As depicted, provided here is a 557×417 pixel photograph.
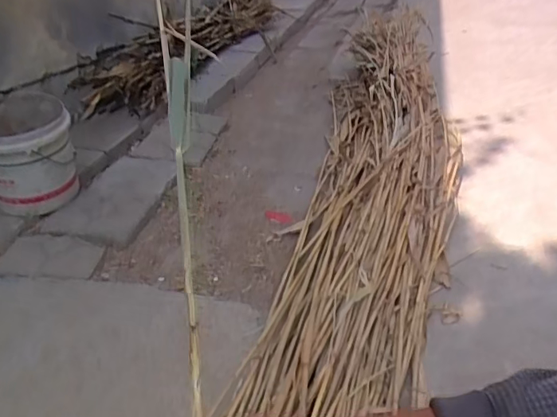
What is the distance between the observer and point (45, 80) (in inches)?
72.76

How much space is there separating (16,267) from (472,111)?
1.712m

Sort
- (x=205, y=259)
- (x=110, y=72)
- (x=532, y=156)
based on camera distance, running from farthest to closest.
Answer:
(x=110, y=72), (x=532, y=156), (x=205, y=259)

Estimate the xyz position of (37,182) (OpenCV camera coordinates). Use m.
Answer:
(-0.668, -0.072, 1.437)

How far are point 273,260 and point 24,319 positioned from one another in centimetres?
61.2

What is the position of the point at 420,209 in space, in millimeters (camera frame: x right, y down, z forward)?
(397, 3, 1404)

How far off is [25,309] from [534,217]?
1.339 meters

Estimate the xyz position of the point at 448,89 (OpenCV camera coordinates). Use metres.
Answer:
(0.730, -0.512, 2.154)

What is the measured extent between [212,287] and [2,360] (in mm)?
457

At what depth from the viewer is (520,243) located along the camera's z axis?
4.388ft

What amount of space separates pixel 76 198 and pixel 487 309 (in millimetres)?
1231

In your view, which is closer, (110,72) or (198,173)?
(198,173)

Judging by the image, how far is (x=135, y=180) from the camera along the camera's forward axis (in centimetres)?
169.9

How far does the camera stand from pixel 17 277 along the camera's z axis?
127.3cm

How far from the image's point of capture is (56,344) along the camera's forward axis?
3.520 feet

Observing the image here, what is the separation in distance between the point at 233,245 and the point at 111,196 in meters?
0.418

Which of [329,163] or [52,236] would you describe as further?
[329,163]

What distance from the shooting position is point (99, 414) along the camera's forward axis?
976 millimetres

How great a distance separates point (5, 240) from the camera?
139.7 centimetres

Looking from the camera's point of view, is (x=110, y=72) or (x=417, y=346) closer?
(x=417, y=346)

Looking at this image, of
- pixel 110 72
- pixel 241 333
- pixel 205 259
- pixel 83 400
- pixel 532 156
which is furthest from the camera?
pixel 110 72

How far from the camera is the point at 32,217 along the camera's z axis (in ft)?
4.792

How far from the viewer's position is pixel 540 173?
5.292ft
